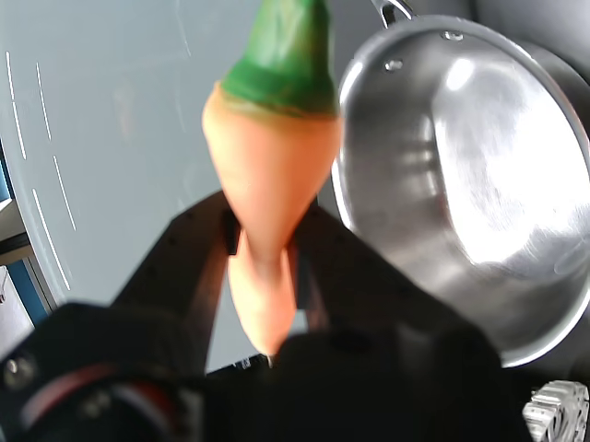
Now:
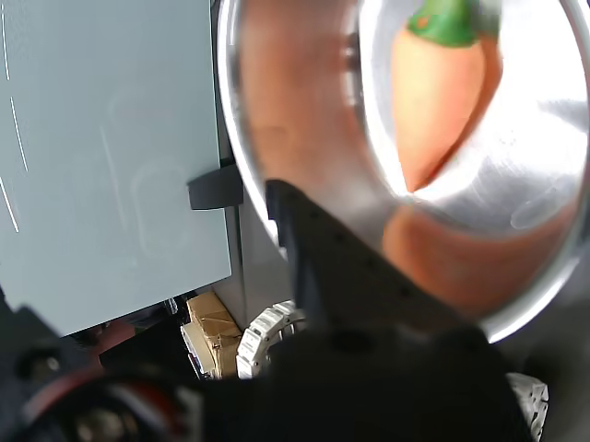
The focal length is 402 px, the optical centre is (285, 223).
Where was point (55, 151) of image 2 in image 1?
[156, 227]
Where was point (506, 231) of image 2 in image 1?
[551, 277]
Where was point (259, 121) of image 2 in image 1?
[366, 209]
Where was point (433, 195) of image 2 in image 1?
[498, 255]
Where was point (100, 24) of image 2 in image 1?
[189, 108]
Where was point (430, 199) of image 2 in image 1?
[496, 258]
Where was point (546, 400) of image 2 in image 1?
[587, 399]
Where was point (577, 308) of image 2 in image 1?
out of view
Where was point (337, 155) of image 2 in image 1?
[425, 230]
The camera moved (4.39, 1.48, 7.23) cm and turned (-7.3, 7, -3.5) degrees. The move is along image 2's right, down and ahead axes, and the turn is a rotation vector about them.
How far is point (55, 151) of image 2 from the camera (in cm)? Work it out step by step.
In image 1: (156, 227)
Lens distortion: too large to triangulate
Depth ≈ 38.5 cm
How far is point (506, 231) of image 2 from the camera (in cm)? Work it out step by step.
In image 1: (551, 277)
Lens distortion: too large to triangulate
Depth ≈ 19.6 cm
